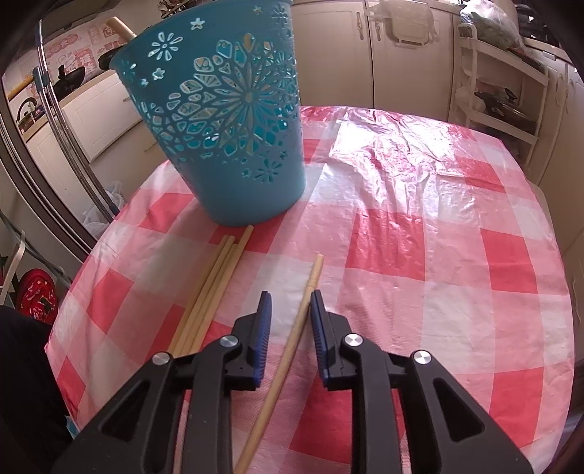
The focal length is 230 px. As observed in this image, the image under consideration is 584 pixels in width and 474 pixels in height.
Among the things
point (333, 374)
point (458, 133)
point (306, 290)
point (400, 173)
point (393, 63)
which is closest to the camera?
point (333, 374)

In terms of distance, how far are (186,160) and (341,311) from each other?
0.13 m

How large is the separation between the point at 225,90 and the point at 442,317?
0.17 m

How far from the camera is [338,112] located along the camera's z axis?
0.29 meters

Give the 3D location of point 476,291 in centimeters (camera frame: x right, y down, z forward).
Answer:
(12.1, 3.1, 10.7)

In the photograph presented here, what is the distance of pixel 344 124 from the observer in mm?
261

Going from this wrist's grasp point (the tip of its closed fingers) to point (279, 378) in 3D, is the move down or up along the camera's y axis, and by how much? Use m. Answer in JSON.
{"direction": "down", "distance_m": 0.035}

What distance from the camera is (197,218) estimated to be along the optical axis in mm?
195

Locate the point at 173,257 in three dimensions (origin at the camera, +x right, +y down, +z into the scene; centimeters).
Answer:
(-10.0, 1.2, 17.0)

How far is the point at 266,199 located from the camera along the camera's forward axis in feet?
0.53

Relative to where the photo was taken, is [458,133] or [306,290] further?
[458,133]

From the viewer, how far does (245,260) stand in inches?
6.17

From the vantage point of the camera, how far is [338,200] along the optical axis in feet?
0.58

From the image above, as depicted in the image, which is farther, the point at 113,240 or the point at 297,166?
the point at 113,240

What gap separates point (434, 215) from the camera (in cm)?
15.2

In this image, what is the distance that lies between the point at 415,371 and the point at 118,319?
20.3 centimetres

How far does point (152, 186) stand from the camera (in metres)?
0.25

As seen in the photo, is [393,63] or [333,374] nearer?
[333,374]

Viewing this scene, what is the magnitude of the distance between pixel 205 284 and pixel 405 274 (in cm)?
13.4

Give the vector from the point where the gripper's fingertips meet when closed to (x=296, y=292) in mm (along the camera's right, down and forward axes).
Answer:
(2, -7, 6)

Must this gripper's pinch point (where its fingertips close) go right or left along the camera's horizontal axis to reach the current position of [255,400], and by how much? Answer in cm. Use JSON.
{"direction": "left", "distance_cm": 2.0}

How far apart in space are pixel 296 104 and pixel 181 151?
3.17 inches

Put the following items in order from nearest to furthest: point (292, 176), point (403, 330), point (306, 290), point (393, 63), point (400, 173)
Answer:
point (403, 330), point (306, 290), point (292, 176), point (400, 173), point (393, 63)

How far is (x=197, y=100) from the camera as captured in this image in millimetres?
89

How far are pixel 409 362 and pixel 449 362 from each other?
0.182ft

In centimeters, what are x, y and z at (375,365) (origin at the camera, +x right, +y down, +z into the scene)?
(2.8, 4.0, 6.3)

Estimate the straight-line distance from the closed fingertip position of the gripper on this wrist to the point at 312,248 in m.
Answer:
0.04
